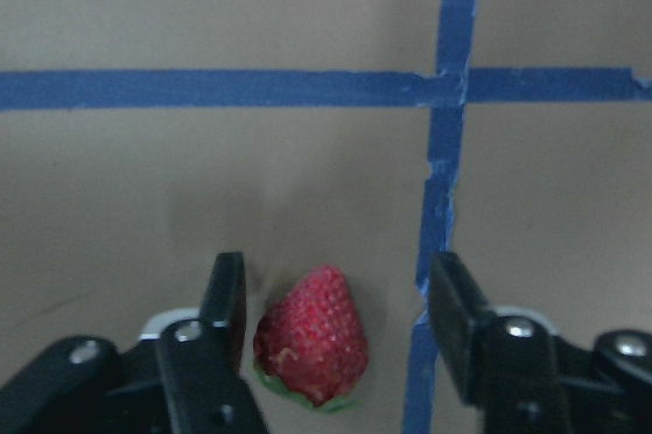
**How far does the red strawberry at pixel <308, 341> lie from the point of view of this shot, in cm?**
The red strawberry at pixel <308, 341> sits about 13.9 cm away.

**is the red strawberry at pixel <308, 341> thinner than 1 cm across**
No

